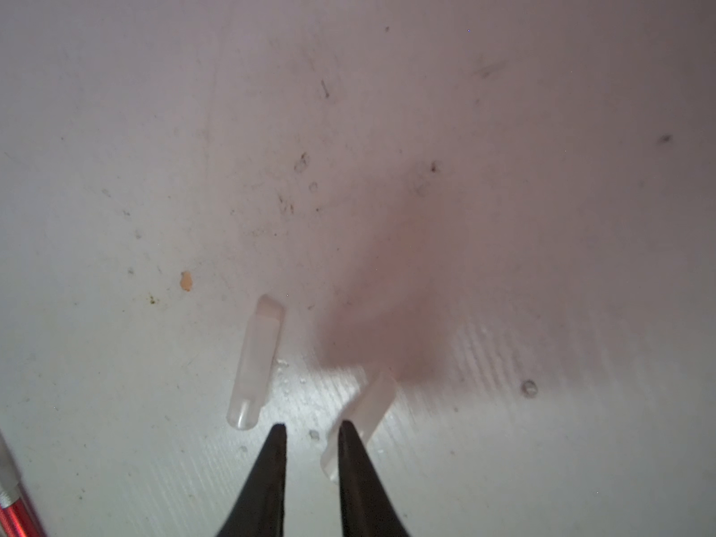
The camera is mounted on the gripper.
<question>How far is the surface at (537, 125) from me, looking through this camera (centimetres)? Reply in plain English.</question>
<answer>Close to 9.3 centimetres.</answer>
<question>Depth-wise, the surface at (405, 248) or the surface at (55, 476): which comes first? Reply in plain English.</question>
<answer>The surface at (405, 248) is nearer.</answer>
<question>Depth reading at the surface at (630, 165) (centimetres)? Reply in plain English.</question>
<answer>It's about 9.3 centimetres away.</answer>
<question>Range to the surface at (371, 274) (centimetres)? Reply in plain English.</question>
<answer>The depth is 10.6 centimetres.</answer>
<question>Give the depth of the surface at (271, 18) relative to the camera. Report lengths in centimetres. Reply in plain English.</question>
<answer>9.2 centimetres.</answer>
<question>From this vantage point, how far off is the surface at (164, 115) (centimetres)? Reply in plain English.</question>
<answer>Roughly 10.1 centimetres.</answer>
